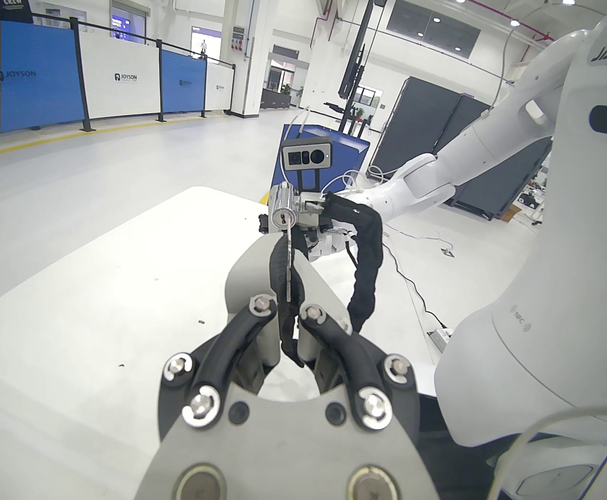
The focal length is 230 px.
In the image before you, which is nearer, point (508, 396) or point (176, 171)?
point (508, 396)

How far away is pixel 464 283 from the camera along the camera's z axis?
1969mm

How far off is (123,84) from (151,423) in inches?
170.29

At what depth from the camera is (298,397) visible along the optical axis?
1.050 feet

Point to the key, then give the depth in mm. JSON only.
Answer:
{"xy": [289, 256], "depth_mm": 128}

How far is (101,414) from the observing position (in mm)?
247

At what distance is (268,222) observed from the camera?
0.246 meters

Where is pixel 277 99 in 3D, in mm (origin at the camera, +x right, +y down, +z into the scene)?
(-352, -4285, 6158)

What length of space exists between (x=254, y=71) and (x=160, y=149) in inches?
139.43

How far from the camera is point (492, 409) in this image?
10.96 inches

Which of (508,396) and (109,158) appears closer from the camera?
(508,396)

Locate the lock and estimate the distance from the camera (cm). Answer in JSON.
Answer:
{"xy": [284, 216], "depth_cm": 16.6}

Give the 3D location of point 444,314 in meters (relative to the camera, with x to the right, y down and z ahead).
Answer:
(1.082, 0.426, 1.559)

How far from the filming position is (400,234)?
8.180 feet

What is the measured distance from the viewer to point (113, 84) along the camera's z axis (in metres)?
2.828

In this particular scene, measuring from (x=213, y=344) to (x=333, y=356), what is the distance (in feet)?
0.136

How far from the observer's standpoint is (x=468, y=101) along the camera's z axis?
9.670 ft

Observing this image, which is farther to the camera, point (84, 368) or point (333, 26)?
point (333, 26)

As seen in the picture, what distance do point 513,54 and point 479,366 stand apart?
25.846 ft
